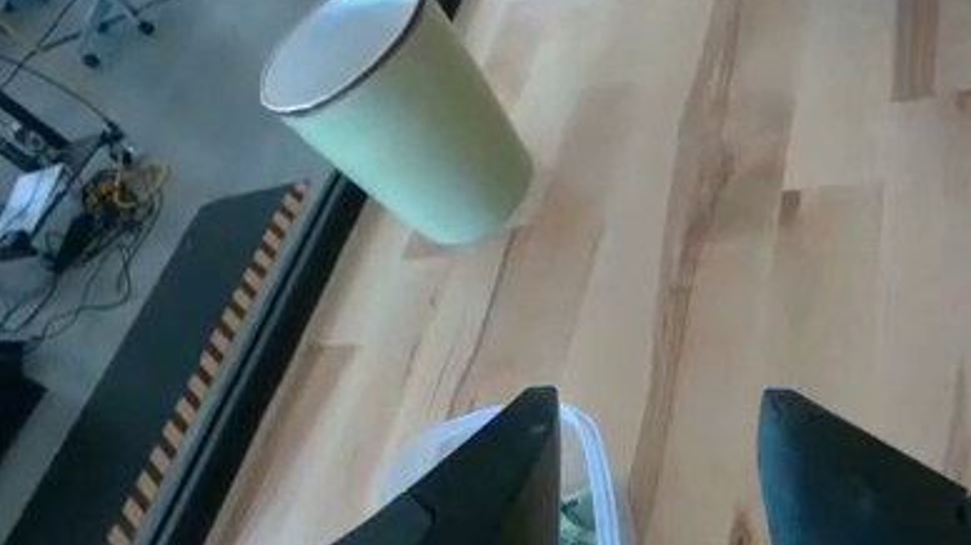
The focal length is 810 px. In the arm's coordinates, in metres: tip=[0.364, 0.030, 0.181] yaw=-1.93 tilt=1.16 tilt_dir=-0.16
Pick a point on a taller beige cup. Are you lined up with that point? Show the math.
Taller beige cup: at (376, 88)
Where the gripper would land if lowered straight down: below the picture
Offset right in the picture ~ -0.140 m
Offset up in the picture ~ 0.248 m
Picture right, in the arm's axes = (cos(yaw), sin(yaw)) = (cos(-1.93), sin(-1.93)) = (-0.352, -0.936)
Picture up, in the arm's axes = (-sin(yaw), cos(yaw)) = (0.936, -0.352)
Move = offset right * picture right + offset up * picture up = -0.140 * (-0.352, -0.936) + 0.248 * (0.936, -0.352) = (0.281, 0.044) m
Target = tip + move = (0.364, 0.030) + (0.281, 0.044) = (0.645, 0.074) m
Distance to move = sqrt(0.281**2 + 0.044**2) = 0.284 m
Lined up (within 0.02 m)? 0.284 >= 0.02, so no
